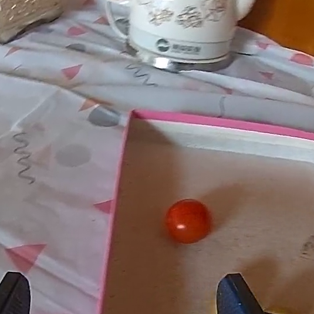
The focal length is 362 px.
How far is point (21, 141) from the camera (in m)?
0.312
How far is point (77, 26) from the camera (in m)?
0.551
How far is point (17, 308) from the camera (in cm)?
10.0
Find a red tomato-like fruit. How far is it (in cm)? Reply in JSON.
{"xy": [187, 221], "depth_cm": 22.0}
